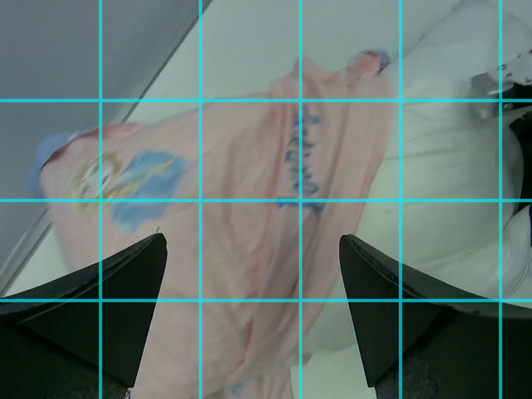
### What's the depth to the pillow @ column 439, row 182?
Close to 11.1 inches.

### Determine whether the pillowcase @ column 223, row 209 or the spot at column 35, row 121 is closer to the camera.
The pillowcase @ column 223, row 209 is nearer.

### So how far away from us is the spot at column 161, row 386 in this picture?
11.1 inches, roughly.

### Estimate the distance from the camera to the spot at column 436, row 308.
Estimated at 2.7 inches.

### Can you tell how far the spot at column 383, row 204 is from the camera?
About 11.1 inches.

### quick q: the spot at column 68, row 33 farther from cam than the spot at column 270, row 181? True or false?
true

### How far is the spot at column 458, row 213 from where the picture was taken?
11.1 inches or so.

